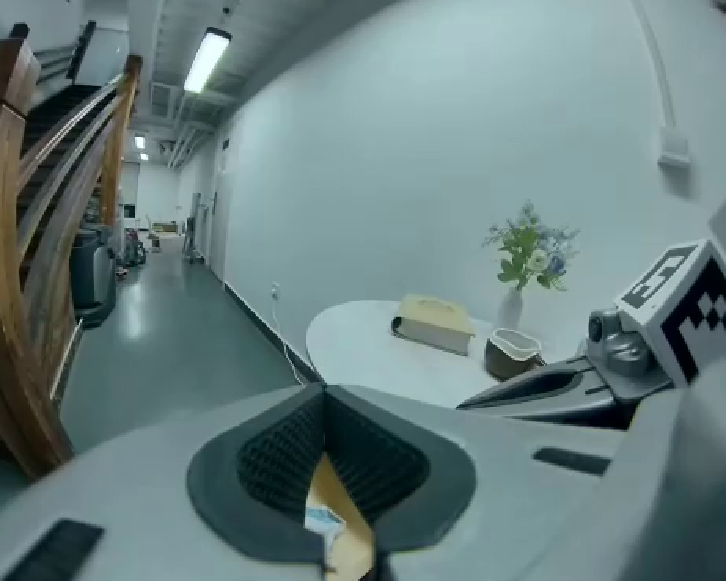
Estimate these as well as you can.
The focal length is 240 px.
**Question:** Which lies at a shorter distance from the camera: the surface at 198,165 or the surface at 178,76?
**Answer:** the surface at 178,76

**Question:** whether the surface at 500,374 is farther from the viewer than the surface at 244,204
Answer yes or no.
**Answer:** no

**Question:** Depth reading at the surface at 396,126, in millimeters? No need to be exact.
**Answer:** 847mm

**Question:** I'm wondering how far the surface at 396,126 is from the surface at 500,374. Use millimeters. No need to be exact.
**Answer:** 930mm

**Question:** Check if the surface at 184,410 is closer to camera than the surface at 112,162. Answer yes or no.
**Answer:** yes

